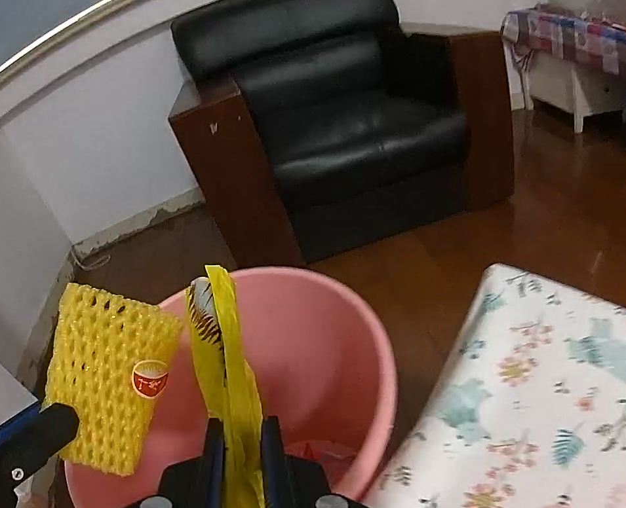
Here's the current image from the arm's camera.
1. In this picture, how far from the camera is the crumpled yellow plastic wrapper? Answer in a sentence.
The crumpled yellow plastic wrapper sits about 0.121 metres away.
